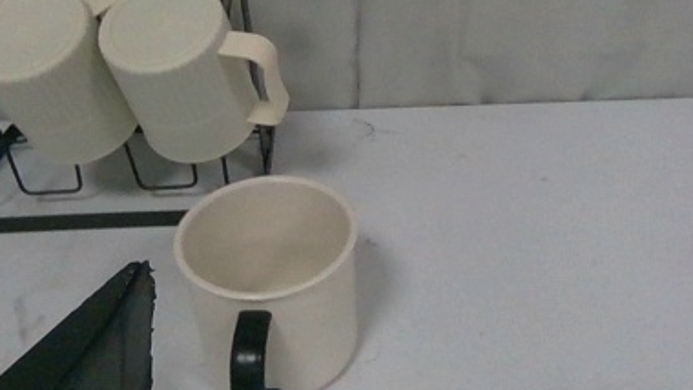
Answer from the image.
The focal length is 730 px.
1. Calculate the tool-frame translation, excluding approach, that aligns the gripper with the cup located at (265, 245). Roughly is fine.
You'd move 7 cm to the left and 22 cm down.
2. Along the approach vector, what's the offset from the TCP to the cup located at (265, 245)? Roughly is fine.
26 cm ahead.
